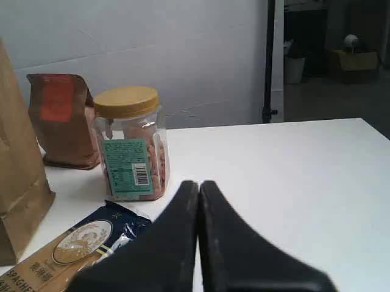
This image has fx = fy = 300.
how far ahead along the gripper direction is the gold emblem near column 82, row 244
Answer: ~7.6in
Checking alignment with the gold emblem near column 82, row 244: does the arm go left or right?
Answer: Left
